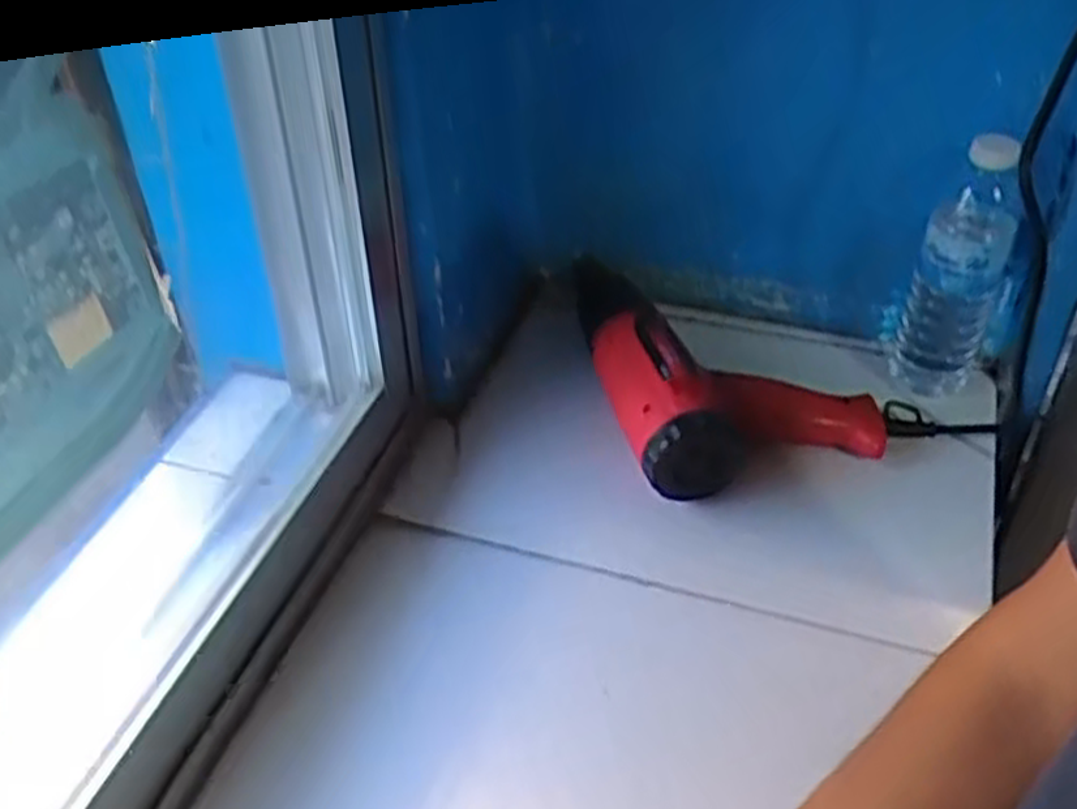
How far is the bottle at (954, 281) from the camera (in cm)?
75.7
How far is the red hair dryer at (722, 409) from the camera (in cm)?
78.4
